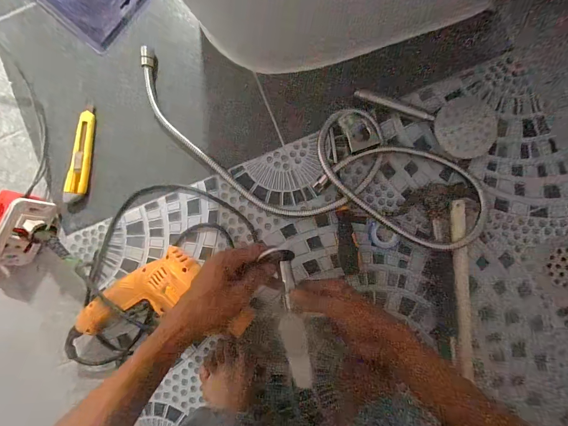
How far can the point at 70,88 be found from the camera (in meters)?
0.478

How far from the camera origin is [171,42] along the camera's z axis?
47.6cm

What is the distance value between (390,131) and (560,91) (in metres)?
0.258

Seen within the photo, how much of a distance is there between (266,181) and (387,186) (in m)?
0.196

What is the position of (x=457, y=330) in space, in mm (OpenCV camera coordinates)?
(266, 180, 437)

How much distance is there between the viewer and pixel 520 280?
45.3cm

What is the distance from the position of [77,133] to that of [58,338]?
1.111ft

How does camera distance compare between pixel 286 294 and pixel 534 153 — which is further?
pixel 534 153

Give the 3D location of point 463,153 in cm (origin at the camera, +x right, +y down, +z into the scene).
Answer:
(27.5, -9.0, 43.8)

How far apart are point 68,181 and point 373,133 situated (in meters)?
0.494

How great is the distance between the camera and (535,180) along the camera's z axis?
17.71 inches

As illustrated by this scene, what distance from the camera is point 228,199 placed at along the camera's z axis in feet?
1.541

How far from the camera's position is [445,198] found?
443 millimetres

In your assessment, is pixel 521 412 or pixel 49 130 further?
pixel 49 130

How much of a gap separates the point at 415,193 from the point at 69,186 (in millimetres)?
561

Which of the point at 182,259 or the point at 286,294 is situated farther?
the point at 182,259

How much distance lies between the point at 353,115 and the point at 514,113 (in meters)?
0.262

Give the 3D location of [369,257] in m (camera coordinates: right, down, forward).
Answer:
(0.137, 0.071, 0.458)

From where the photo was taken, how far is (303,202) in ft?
1.531

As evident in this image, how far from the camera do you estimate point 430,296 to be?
44.8 cm

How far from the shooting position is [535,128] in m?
0.450
